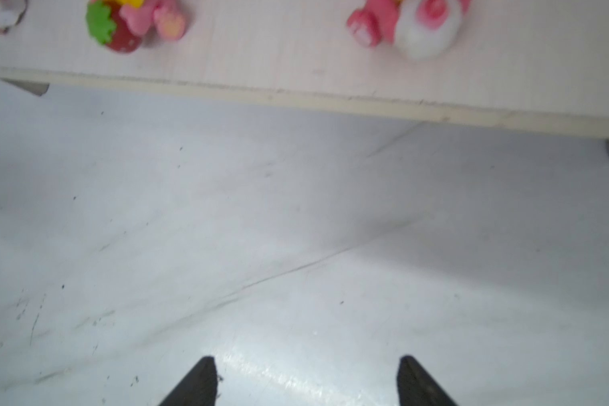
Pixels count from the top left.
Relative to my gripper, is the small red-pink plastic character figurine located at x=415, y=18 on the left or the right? right
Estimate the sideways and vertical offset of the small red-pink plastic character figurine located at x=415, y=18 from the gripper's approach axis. right by 0.038 m, up by 0.105 m
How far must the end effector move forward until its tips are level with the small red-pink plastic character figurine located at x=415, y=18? 0.052 m
